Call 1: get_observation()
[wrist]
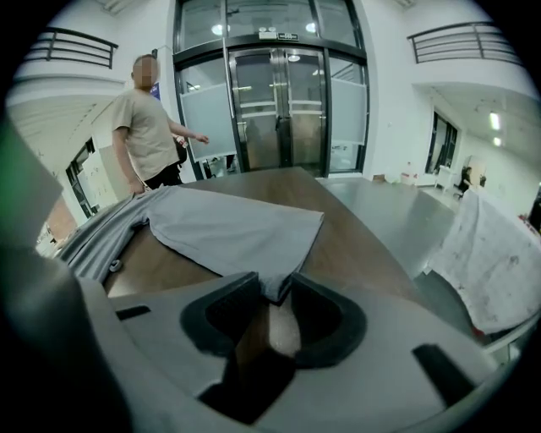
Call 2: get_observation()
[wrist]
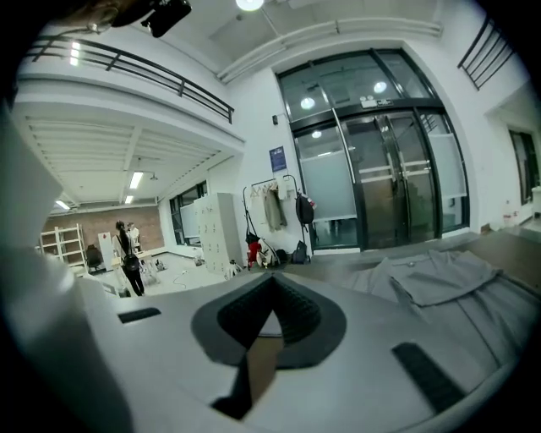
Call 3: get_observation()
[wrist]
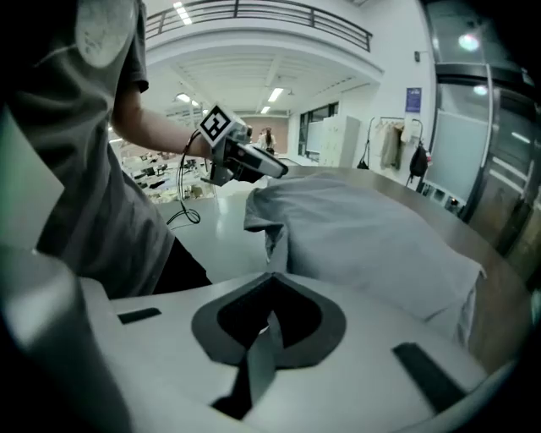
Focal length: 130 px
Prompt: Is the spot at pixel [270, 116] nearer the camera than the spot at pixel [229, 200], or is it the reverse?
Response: The spot at pixel [229, 200].

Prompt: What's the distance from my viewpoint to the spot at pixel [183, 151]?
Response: 26 cm.

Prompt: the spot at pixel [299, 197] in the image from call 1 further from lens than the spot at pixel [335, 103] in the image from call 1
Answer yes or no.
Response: No.

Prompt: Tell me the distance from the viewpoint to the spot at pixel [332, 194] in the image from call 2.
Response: 222 cm.

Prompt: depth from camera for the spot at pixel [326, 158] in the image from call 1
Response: 224 cm.

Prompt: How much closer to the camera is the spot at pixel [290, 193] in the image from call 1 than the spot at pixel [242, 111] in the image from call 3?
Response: 531 cm.

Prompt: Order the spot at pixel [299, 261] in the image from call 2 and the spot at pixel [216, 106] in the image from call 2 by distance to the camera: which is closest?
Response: The spot at pixel [299, 261] in the image from call 2.

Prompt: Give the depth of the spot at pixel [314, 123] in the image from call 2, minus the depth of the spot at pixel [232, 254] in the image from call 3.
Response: 72 cm.

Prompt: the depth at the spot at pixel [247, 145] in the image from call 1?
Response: 207 cm.

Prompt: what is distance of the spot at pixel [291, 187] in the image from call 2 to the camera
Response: 219 cm.

